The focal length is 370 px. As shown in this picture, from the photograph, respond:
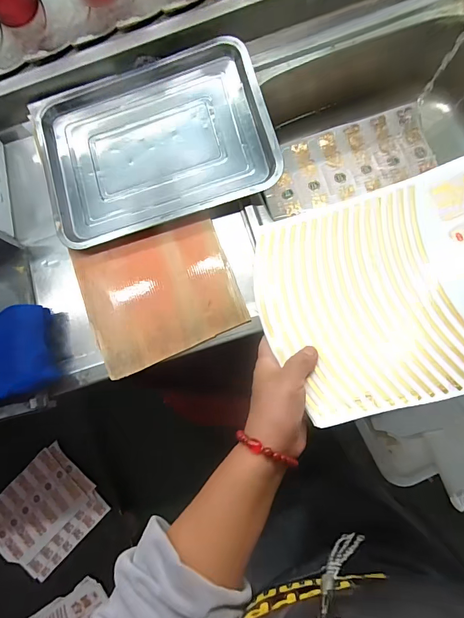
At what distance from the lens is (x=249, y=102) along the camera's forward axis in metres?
0.556

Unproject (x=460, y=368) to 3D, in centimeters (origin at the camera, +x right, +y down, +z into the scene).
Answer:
(22.1, 5.7, 35.7)

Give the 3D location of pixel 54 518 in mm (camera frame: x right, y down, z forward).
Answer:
(-524, 617, 1090)

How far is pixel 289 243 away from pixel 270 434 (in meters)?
0.230

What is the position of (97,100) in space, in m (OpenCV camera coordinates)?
(-0.218, -0.337, 0.596)

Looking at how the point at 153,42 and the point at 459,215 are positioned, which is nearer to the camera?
the point at 459,215

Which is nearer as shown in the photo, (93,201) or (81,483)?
(93,201)

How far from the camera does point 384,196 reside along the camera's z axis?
0.444 metres

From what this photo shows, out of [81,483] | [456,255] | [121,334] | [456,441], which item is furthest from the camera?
[81,483]

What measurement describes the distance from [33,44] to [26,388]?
21.56 inches

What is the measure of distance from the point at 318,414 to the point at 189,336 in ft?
0.745

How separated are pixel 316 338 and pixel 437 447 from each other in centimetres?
70.1

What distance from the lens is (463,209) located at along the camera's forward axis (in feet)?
1.351

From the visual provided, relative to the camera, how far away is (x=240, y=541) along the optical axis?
0.983 feet

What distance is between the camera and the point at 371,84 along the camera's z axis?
69.1 cm

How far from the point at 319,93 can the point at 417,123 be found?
7.44 inches

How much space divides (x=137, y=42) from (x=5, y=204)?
33.0 cm

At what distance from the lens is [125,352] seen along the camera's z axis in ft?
1.734

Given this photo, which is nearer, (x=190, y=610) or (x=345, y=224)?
(x=190, y=610)

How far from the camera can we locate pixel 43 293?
0.565m

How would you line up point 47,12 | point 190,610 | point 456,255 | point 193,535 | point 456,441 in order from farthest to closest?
point 456,441 → point 47,12 → point 456,255 → point 193,535 → point 190,610

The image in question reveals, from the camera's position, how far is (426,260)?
0.408 meters

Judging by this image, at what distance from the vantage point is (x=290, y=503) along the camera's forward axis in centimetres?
62.8
